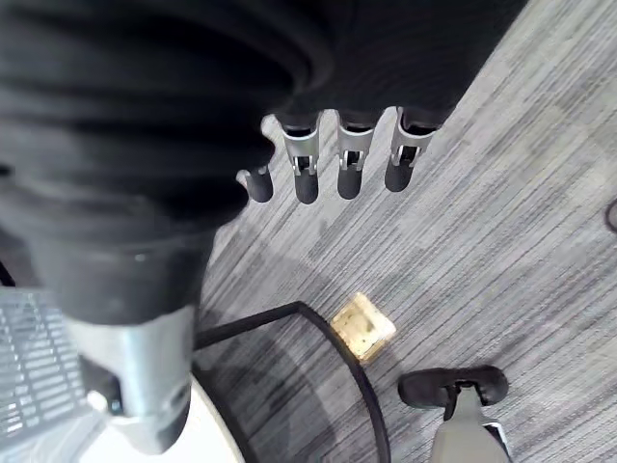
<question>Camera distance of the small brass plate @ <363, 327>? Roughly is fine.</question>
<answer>approx. 58 cm</answer>
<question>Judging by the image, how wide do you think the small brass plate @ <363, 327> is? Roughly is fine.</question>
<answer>approx. 11 cm</answer>
